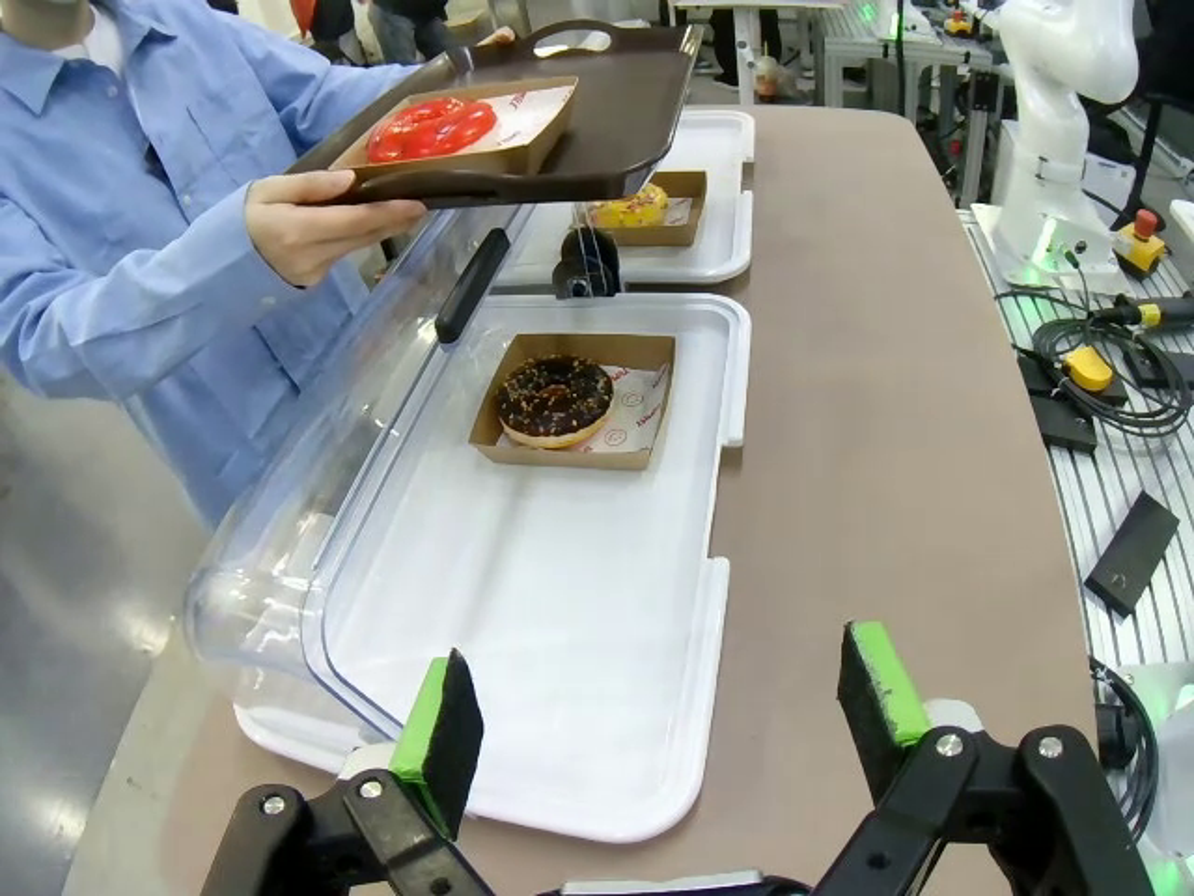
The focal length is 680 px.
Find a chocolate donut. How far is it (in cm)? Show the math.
Position in the image: (556, 396)
Edges: (499, 401), (610, 401)
Size in pixels = 610 - 499 = 111 px
True size: about 8.9 cm
Depth = focal length * true size / size in pixels = 680 * 8.9 / 111 = 54.5 cm
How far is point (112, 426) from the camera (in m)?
2.144
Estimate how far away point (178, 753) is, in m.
1.269
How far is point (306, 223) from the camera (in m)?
0.353
